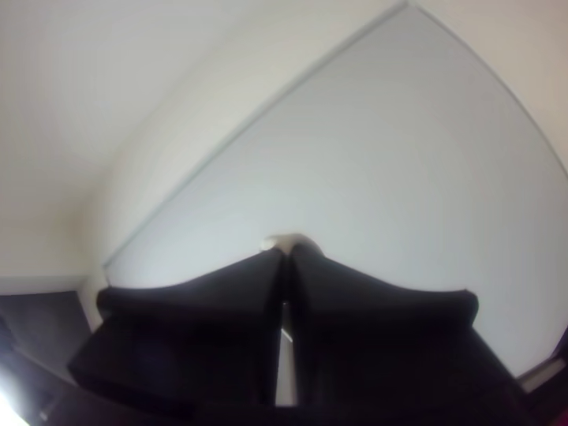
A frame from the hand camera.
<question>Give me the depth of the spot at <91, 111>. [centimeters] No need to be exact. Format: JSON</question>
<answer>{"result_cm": 86}</answer>
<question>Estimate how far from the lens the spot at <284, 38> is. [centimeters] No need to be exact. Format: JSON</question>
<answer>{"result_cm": 78}</answer>
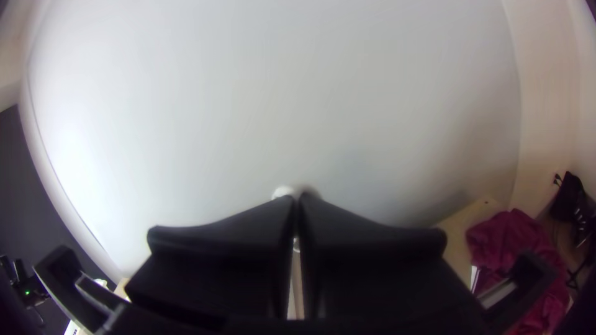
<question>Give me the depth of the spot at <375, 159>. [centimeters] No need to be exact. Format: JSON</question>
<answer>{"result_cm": 41}</answer>
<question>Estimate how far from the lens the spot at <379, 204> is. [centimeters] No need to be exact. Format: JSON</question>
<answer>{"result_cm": 44}</answer>
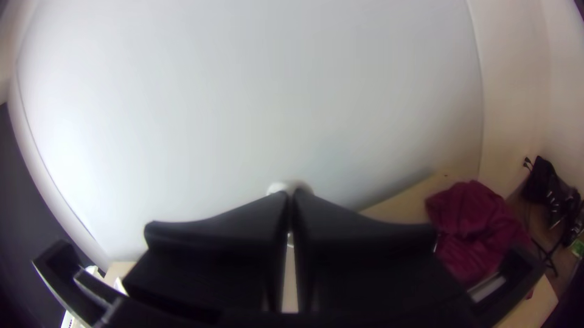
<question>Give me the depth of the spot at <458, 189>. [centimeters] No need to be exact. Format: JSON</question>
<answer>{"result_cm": 28}</answer>
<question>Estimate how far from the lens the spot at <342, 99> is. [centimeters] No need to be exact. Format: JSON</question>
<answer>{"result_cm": 43}</answer>
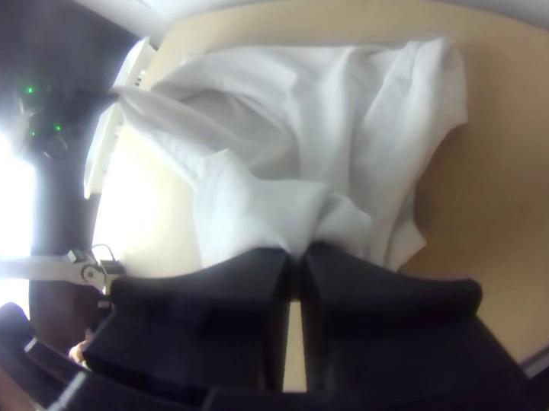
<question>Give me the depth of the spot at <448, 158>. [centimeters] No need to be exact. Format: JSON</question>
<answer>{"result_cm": 22}</answer>
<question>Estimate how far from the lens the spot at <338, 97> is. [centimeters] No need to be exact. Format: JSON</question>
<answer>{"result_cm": 25}</answer>
